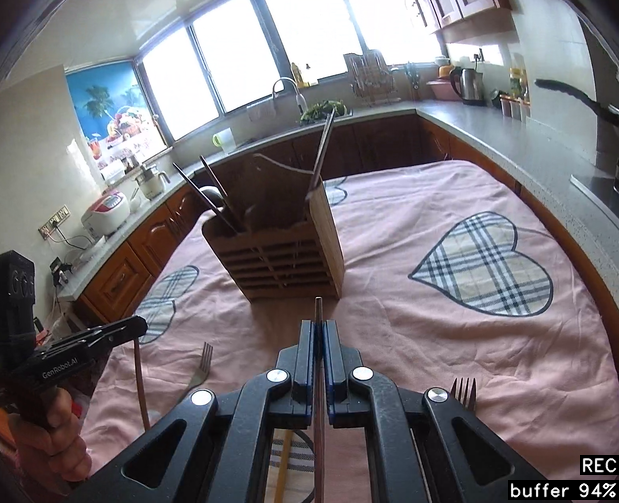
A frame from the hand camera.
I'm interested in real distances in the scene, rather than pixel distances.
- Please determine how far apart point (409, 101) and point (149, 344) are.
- It comes to 67.6 inches.
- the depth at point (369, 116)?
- Estimated at 43.9 inches.
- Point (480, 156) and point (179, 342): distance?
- Best guess: 30.9 inches.
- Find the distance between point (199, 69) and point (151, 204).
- Just about 57.1 inches.
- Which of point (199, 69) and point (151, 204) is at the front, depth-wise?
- Pretty sure it's point (151, 204).
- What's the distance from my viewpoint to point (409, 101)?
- The depth is 49.7 inches.
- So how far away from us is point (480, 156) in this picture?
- I'd estimate 19.8 inches.
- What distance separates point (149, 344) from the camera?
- 13.1 inches.
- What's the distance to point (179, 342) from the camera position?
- Roughly 12.6 inches from the viewpoint.
